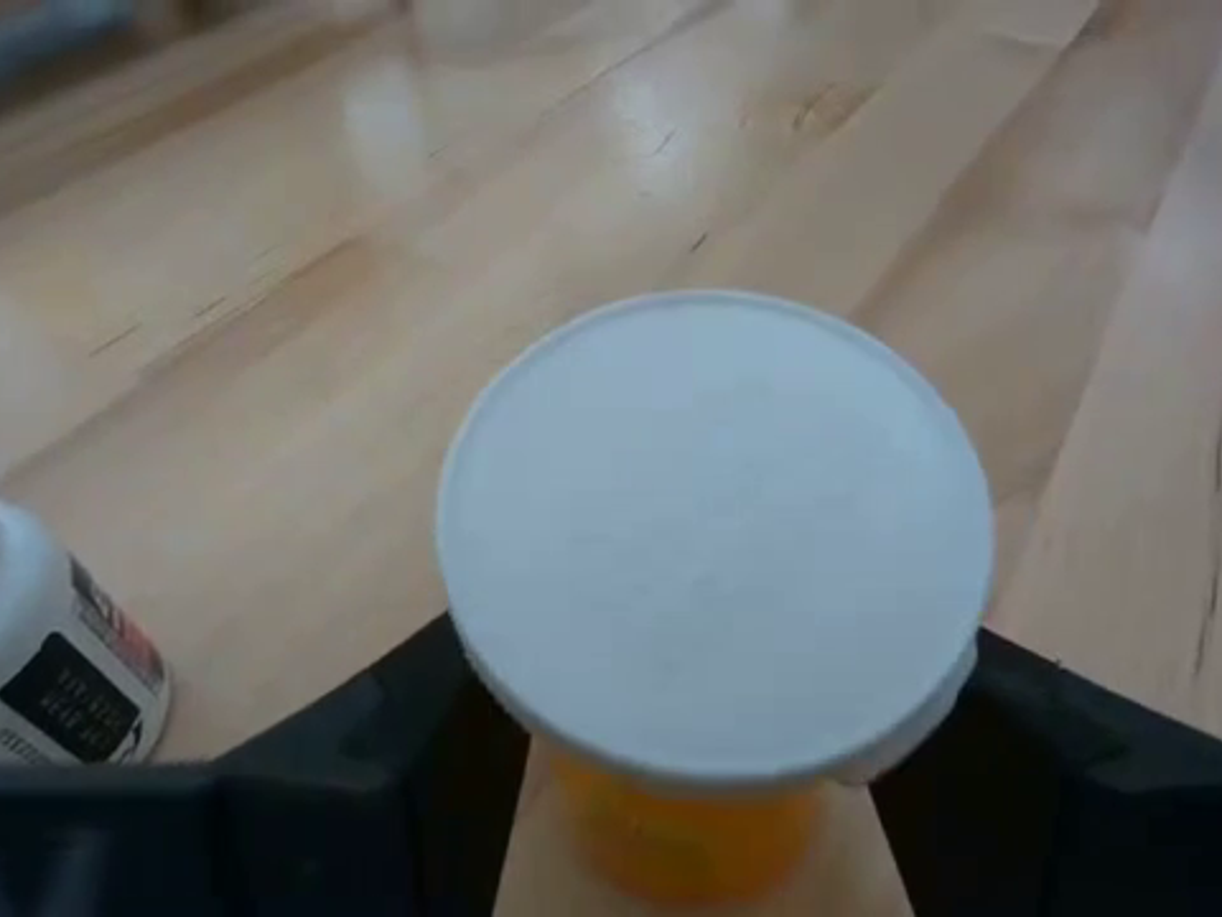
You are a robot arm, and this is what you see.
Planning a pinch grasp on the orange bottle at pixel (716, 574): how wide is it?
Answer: 4.2 centimeters
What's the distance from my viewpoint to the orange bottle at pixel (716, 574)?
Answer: 6.1 centimeters
